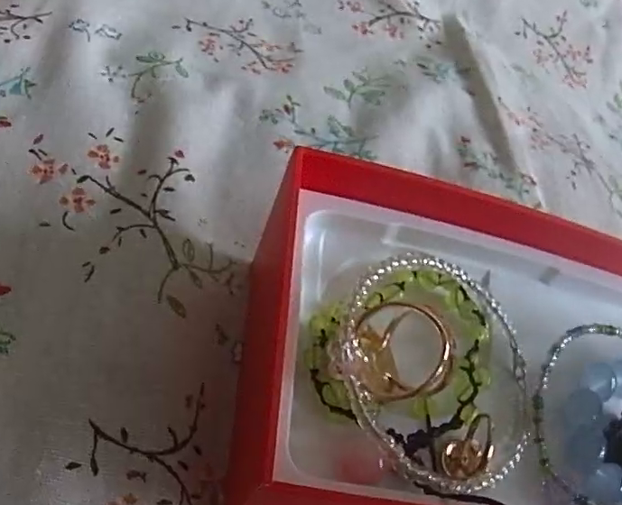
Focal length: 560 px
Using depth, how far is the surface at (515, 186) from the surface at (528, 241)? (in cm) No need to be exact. 8 centimeters
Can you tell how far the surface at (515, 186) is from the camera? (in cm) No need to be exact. 27 centimeters
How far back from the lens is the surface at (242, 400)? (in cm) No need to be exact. 17 centimeters
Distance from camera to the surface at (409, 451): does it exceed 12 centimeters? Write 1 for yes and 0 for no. 1
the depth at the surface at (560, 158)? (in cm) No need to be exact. 30 centimeters
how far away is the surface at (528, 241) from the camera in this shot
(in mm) 197 millimeters
